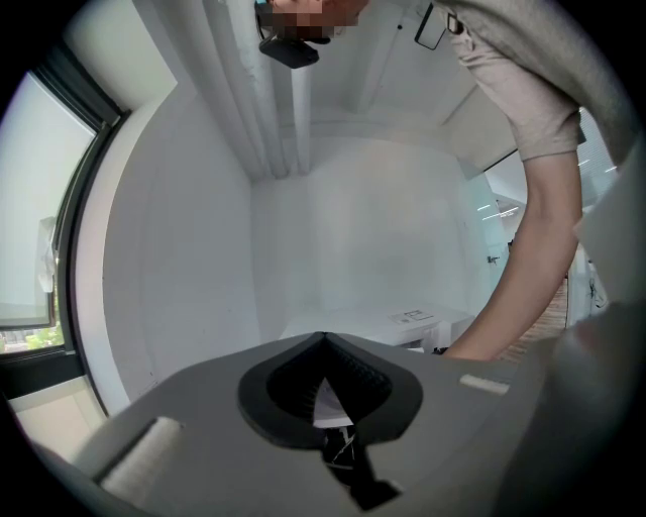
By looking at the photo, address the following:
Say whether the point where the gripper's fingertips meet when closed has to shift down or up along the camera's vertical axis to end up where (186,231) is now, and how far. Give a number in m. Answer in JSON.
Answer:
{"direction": "up", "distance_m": 0.153}

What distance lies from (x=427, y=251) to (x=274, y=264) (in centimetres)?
129.7

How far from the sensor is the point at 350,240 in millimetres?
1149

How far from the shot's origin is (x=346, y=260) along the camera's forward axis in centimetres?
113.3

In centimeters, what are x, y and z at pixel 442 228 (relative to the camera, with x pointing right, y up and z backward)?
(115.9, 29.9, -123.8)

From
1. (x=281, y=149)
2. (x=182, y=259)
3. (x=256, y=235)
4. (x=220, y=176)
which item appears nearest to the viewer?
(x=182, y=259)

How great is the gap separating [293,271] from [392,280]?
773mm

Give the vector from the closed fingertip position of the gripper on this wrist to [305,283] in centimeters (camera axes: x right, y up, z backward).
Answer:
(-13.5, -12.0, -98.5)

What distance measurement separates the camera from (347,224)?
1.16 metres

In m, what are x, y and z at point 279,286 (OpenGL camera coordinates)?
(-0.319, -0.196, -1.079)

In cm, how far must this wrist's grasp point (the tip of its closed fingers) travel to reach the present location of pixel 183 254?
57.8

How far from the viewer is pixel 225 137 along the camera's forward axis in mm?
677

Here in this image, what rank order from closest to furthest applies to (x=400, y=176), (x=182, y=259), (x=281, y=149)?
1. (x=182, y=259)
2. (x=281, y=149)
3. (x=400, y=176)

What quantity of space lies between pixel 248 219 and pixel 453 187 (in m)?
2.12

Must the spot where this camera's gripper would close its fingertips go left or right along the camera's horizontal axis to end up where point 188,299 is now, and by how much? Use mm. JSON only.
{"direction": "left", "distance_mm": 469}

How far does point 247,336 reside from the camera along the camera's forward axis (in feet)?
2.68

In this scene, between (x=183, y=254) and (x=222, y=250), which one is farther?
(x=222, y=250)

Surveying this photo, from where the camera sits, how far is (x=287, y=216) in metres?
1.14

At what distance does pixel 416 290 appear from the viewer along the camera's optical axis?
115.2 cm

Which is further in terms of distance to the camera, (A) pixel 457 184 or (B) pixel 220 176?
(A) pixel 457 184

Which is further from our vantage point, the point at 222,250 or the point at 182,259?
the point at 222,250

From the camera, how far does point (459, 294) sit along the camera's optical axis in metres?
1.19

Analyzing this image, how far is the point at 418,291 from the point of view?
1.15 m

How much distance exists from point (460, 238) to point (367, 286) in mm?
1168

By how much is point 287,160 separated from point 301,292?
103.8cm

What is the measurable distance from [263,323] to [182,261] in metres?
0.79

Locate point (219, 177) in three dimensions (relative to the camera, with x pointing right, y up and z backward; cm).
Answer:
(-55.1, 44.0, -66.4)
